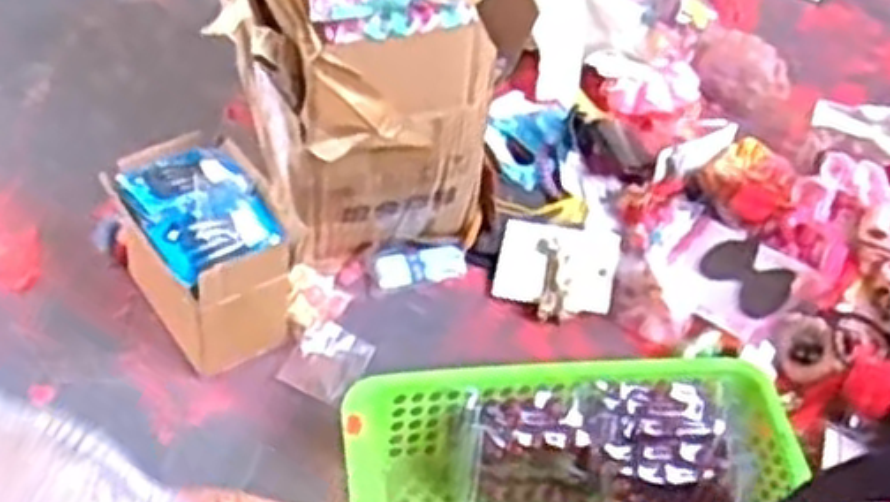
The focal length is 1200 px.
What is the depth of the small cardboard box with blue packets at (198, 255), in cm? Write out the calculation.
Opposite edges: (149, 147), (255, 359)
Actual size ~ 18.8 cm
Size in pixels = sqrt((255 - 149)**2 + (359 - 147)**2) = 237 px
Depth = focal length * actual size / size in pixels = 1200 * 18.8 / 237 = 95.2 cm
